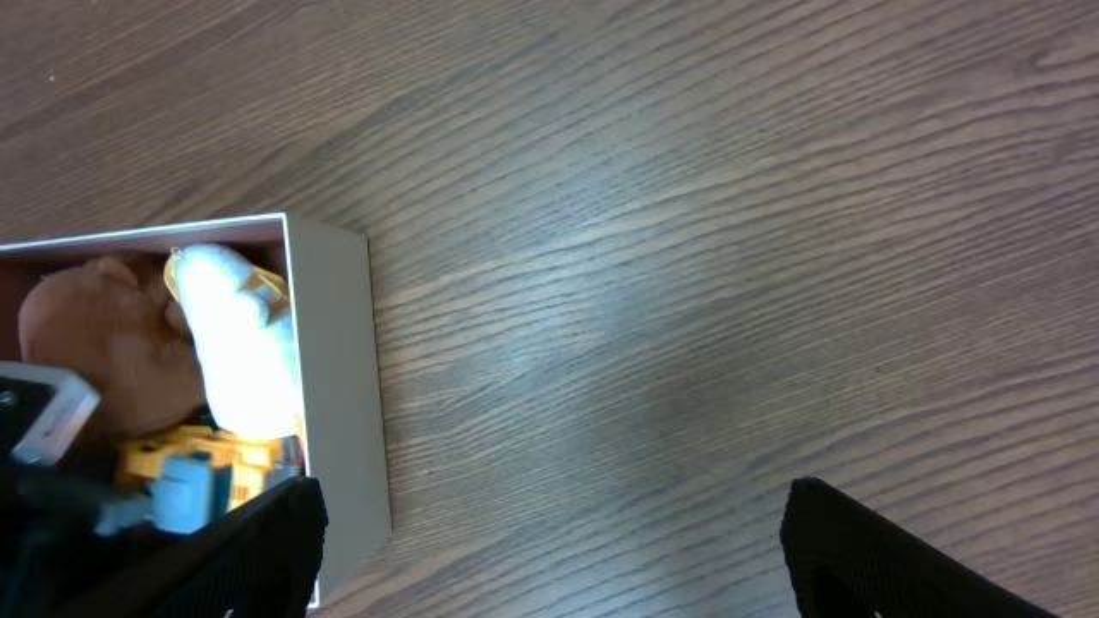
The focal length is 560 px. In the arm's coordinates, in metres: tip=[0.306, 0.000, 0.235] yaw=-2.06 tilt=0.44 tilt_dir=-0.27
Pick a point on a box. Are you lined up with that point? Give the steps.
Box: at (335, 378)
Going straight down, the gripper lands at: (586, 365)
Gap right in the image ≈ -0.133 m
Gap up in the image ≈ -0.004 m
Image right, in the arm's axes = (cos(yaw), sin(yaw)) = (cos(-2.06), sin(-2.06)) = (-0.470, -0.883)
Image up, in the arm's axes = (-sin(yaw), cos(yaw)) = (0.883, -0.470)
Move = gap right * image right + gap up * image up = -0.133 * (-0.470, -0.883) + (-0.004) * (0.883, -0.470) = (0.059, 0.119) m
Target = tip + move = (0.306, 0.000) + (0.059, 0.119) = (0.365, 0.119) m
Distance to move = sqrt(0.059^2 + 0.119^2) = 0.133 m
Lined up (within 0.02 m)? 0.133 >= 0.02, so no
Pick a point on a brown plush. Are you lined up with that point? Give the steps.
Brown plush: at (95, 344)
Going straight down, the gripper lands at: (586, 365)
Gap right in the image ≈ -0.262 m
Gap up in the image ≈ 0.013 m
Image right, in the arm's axes = (cos(yaw), sin(yaw)) = (cos(-2.06), sin(-2.06)) = (-0.470, -0.883)
Image up, in the arm's axes = (-sin(yaw), cos(yaw)) = (0.883, -0.470)
Move = gap right * image right + gap up * image up = -0.262 * (-0.470, -0.883) + 0.013 * (0.883, -0.470) = (0.135, 0.225) m
Target = tip + move = (0.306, 0.000) + (0.135, 0.225) = (0.441, 0.225) m
Distance to move = sqrt(0.135^2 + 0.225^2) = 0.262 m
Lined up (within 0.02 m)? 0.262 >= 0.02, so no
